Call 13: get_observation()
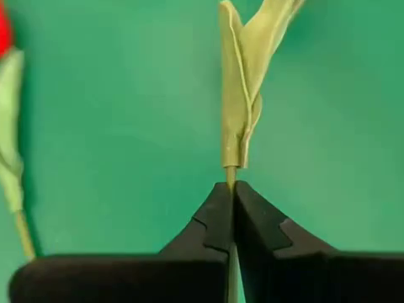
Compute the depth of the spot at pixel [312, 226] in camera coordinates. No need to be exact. about 0.17 metres
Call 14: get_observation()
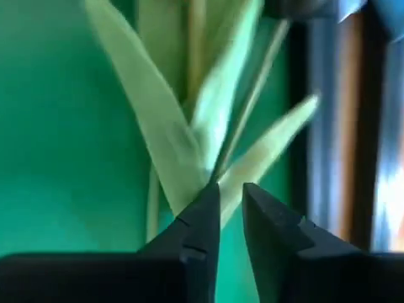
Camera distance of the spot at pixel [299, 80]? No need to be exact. about 0.13 metres
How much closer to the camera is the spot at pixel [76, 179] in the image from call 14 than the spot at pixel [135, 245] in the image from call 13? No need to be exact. 0.08 metres
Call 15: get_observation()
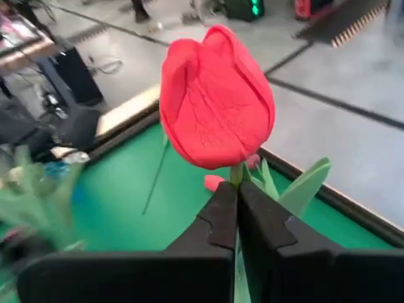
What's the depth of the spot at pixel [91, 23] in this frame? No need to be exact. about 4.51 metres
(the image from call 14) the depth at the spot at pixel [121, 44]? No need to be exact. about 0.09 metres
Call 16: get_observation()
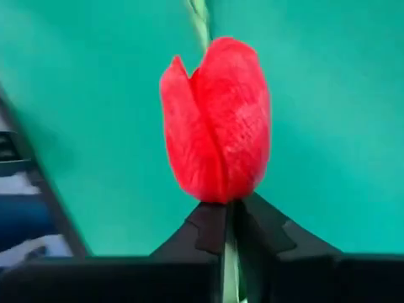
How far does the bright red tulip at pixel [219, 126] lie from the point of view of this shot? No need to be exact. about 0.08 metres
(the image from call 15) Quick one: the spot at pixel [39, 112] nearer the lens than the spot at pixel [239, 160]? nope
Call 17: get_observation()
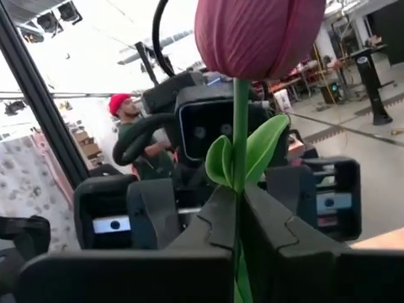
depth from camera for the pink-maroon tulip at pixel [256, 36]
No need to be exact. about 0.08 metres
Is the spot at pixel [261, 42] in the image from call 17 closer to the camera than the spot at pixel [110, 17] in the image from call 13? yep
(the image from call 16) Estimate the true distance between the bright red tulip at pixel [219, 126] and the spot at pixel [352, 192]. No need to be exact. about 0.18 metres
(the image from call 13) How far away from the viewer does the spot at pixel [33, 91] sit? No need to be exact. about 0.19 metres
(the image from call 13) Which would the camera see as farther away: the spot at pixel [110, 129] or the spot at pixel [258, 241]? the spot at pixel [110, 129]
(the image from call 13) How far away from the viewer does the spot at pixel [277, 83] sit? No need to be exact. about 0.18 metres
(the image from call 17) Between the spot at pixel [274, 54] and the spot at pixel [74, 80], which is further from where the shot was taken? the spot at pixel [74, 80]
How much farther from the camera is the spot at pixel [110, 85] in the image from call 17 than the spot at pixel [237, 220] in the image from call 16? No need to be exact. 4.37 metres
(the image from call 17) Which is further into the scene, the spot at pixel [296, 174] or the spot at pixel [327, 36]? the spot at pixel [327, 36]
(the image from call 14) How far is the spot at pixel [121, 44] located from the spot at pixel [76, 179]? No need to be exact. about 0.05 metres
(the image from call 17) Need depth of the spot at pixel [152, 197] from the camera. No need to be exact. about 0.17 metres
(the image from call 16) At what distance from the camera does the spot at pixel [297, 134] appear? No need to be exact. about 0.23 metres
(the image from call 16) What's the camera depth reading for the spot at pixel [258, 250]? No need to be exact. about 0.08 metres
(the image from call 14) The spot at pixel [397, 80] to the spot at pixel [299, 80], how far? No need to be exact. about 0.06 metres
